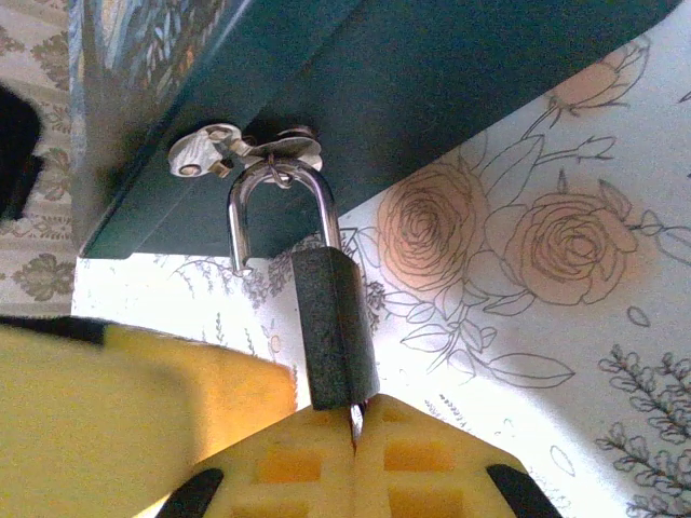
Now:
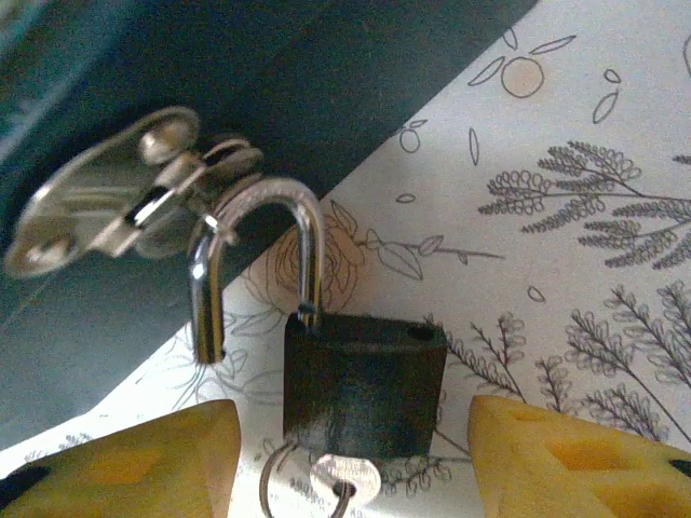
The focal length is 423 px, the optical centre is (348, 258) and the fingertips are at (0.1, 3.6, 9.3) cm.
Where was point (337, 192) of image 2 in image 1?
[608, 171]
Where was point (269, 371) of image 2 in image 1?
[518, 353]
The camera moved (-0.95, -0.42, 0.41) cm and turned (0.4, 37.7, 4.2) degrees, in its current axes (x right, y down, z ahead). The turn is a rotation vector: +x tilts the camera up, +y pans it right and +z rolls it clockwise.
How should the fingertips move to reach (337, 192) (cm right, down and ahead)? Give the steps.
Match in image 1: (608, 171)
Lens distortion: small
With the camera's turn undone = (608, 171) rotated by (-0.4, -37.7, -4.2) degrees = (297, 180)
Parallax in x = 297 − 337 = -40 px
Pixels from centre = 297 − 348 = -51 px
Depth = (focal length × move right − pixels from centre × move ahead) ÷ parallax = (423 × (-0.95) − (-51) × 0.41) ÷ (-40) = (-401.85 − (-20.91)) ÷ (-40) = -380.94 ÷ (-40) = 9.5 cm
Right of the camera = (x − centre x) × depth ÷ focal length = (337 − 348) × 9.5 ÷ 423 = -0.2 cm
Down from the camera = (y − centre y) × depth ÷ focal length = (192 − 258) × 9.5 ÷ 423 = -1.5 cm
Offset = (right, down, depth) − fingertips = (-0.2, -1.5, 9.5) − (0.1, 3.6, 9.3) = (-0.3, -5.1, 0.2) cm
Would closing now pinch that exact spot? no
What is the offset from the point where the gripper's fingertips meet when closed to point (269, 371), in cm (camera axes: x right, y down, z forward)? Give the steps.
Match in image 1: (518, 353)
Lens distortion: small
With the camera's turn undone = (518, 353) rotated by (-0.4, -37.7, -4.2) degrees = (235, 350)
Parallax in x = 235 − 269 = -34 px
Pixels from centre = 235 − 348 = -113 px
Depth = (focal length × move right − pixels from centre × move ahead) ÷ parallax = (423 × (-0.95) − (-113) × 0.41) ÷ (-34) = (-401.85 − (-46.33)) ÷ (-34) = -355.52 ÷ (-34) = 10.5 cm
Right of the camera = (x − centre x) × depth ÷ focal length = (269 − 348) × 10.5 ÷ 423 = -2.0 cm
Down from the camera = (y − centre y) × depth ÷ focal length = (371 − 258) × 10.5 ÷ 423 = 2.8 cm
Offset = (right, down, depth) − fingertips = (-2.0, 2.8, 10.5) − (0.1, 3.6, 9.3) = (-2.1, -0.8, 1.2) cm
Would closing now pinch that exact spot? maybe
